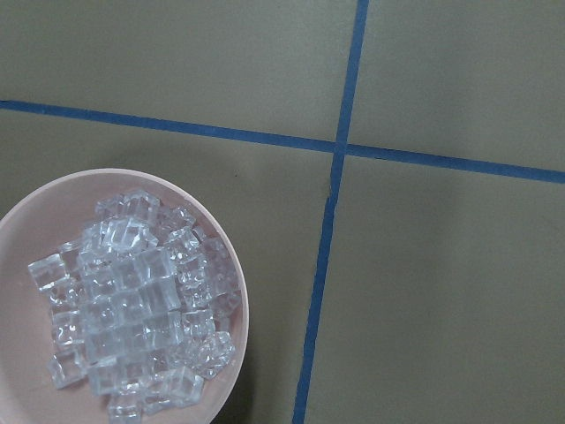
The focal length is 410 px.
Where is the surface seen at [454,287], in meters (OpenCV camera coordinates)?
(0.146, 0.066, 0.349)

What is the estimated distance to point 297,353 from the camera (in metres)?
0.36

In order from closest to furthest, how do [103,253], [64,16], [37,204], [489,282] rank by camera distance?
[37,204] < [103,253] < [489,282] < [64,16]

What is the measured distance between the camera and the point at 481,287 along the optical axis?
347mm

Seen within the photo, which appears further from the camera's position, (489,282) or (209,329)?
(489,282)

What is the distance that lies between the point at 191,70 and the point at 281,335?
0.854 ft

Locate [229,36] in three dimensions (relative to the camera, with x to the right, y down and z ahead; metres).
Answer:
(-0.051, -0.166, 0.389)

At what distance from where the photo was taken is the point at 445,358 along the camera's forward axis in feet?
1.13

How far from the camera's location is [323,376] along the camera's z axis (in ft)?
1.16

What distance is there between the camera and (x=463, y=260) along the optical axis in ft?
1.15

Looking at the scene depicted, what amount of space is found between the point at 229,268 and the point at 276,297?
7.8cm

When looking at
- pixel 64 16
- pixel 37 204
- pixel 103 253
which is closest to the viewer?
pixel 37 204

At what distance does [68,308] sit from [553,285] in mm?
402

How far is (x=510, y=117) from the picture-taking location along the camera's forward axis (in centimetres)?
35.7

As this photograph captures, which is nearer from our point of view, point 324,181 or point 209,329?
point 209,329

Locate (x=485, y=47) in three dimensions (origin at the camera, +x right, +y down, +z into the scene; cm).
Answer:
(18.1, -14.6, 36.4)

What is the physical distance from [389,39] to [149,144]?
243 millimetres

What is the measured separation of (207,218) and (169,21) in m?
0.23

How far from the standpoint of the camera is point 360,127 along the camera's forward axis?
0.37m

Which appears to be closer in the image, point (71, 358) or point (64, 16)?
point (71, 358)

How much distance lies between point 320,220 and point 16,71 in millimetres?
338

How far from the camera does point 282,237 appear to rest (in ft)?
1.20

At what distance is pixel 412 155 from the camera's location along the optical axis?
0.36 m
